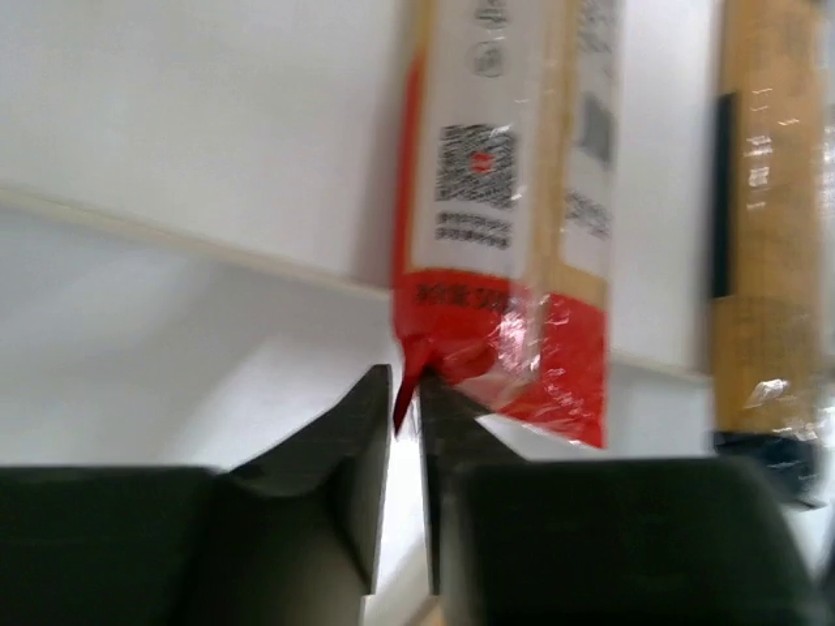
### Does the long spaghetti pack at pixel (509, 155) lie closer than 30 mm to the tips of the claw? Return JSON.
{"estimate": false}

